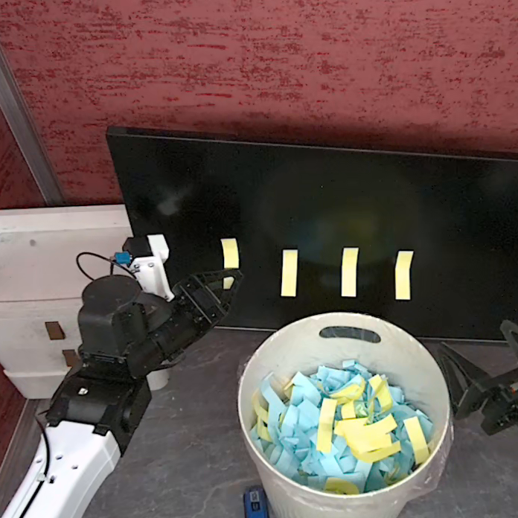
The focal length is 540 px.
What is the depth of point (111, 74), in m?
0.941
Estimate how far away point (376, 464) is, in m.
0.702
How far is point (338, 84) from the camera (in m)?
0.946
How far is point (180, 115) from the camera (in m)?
0.994
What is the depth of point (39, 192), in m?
1.097
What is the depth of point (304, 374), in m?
0.809
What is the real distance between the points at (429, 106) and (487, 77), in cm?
10.7
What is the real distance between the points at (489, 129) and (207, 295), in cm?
66.9
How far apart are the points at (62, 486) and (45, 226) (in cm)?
58.8
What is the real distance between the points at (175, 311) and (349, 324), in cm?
24.6
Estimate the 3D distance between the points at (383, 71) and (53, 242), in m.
0.633
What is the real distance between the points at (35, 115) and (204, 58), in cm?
35.3
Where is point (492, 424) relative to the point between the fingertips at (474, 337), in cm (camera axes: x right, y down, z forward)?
-0.2, 8.3, -7.0
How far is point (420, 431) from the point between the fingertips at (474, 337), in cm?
17.8
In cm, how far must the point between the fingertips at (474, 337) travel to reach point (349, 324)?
20.0
